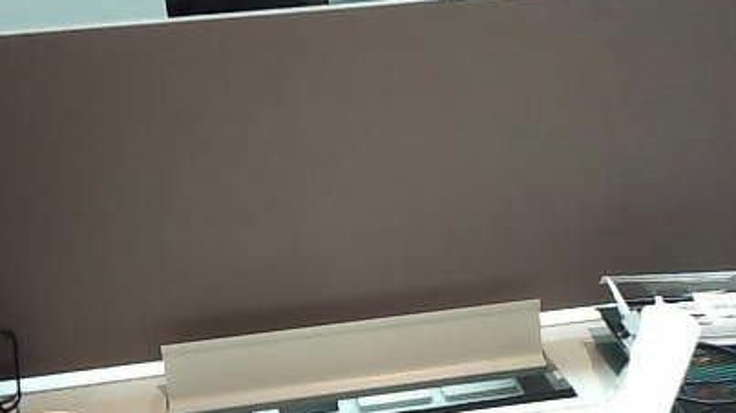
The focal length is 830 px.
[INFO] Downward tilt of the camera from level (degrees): 20
